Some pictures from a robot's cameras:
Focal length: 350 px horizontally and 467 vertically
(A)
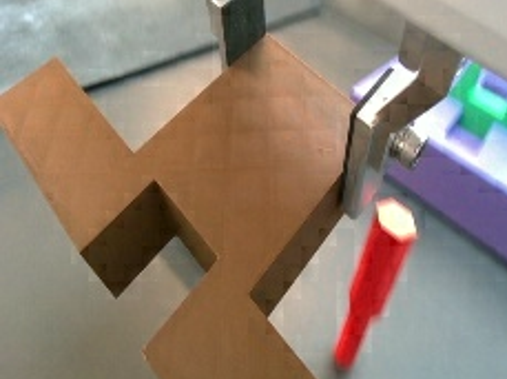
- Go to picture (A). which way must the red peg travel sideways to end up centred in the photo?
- Left.
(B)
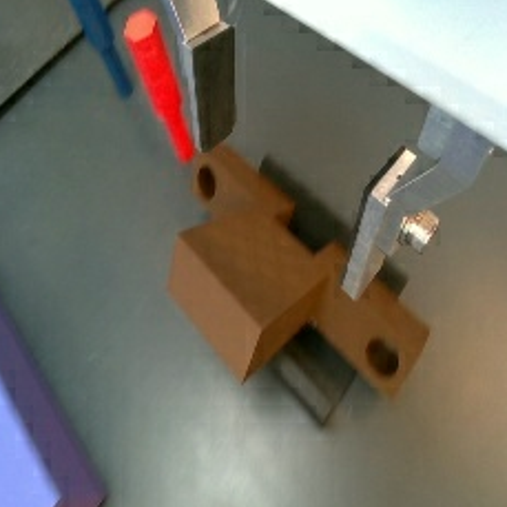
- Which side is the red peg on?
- Left.
